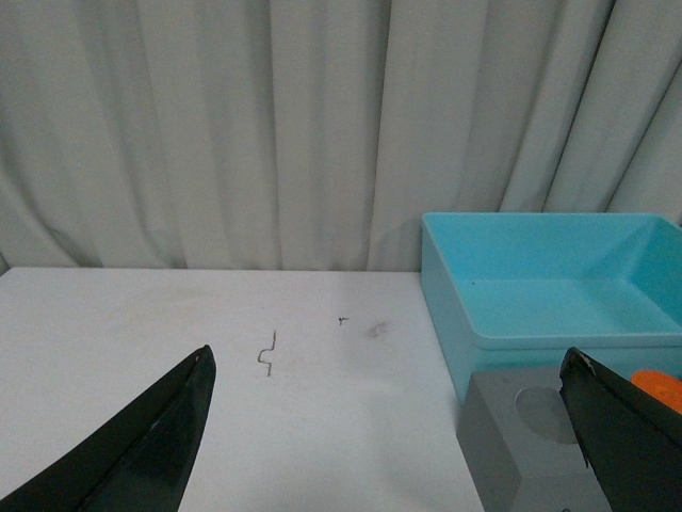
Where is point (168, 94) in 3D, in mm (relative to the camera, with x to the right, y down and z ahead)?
(-183, -179, 451)

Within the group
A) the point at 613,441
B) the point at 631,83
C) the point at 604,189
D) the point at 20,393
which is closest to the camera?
the point at 613,441

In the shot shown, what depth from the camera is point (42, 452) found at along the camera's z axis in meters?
0.364

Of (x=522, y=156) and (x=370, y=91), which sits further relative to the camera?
(x=522, y=156)

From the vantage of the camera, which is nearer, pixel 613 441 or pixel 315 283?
pixel 613 441

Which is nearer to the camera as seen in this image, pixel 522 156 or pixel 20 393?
pixel 20 393

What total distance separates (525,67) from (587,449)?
470 millimetres

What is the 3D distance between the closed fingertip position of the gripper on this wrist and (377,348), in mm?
386

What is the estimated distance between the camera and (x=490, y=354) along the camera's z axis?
354 mm

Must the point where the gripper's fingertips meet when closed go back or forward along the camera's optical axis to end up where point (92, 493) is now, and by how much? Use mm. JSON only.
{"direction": "back", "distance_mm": 42}

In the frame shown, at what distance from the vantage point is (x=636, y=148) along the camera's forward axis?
0.512 metres

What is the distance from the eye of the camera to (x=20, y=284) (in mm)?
574

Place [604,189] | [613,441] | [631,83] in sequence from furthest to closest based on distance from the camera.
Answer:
[604,189] → [631,83] → [613,441]

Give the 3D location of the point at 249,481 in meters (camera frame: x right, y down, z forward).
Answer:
(-0.074, 0.178, 0.344)

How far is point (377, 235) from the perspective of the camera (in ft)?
1.870

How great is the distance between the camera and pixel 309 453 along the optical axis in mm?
366

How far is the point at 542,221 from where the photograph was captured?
55.0 cm

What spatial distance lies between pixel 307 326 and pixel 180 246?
0.734ft

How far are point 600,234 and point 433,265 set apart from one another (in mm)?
253

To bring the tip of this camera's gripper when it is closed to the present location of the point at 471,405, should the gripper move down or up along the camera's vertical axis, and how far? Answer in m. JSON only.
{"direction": "down", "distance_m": 0.095}

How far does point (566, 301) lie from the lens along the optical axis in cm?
55.8

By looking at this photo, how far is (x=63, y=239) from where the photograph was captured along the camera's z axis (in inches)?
23.35

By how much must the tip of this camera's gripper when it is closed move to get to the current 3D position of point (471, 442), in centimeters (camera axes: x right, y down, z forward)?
(9.9, 12.6, 24.6)

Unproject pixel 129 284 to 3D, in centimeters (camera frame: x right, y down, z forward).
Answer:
(-28.9, 3.0, 57.9)

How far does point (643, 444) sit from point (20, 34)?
1.883ft

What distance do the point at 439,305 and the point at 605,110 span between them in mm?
289

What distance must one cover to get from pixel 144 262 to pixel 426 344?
0.408 m
